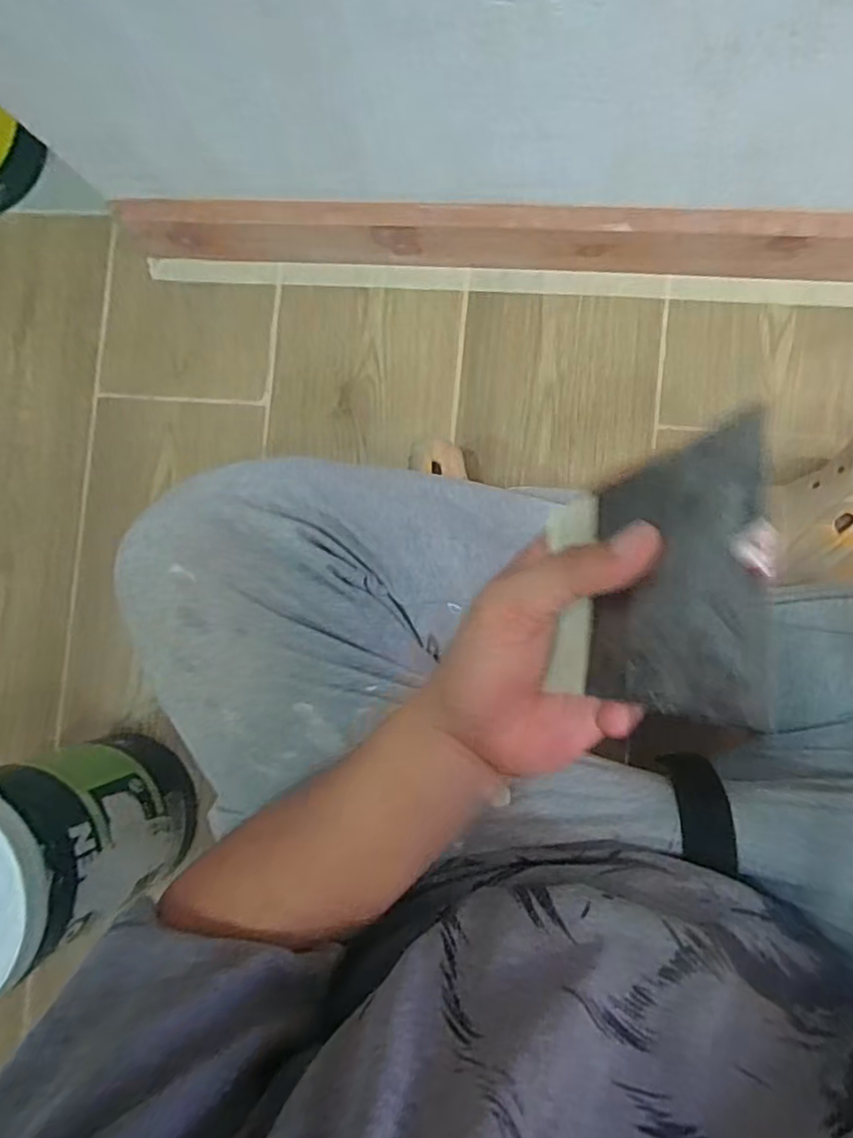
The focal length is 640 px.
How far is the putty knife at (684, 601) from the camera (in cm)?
23.8
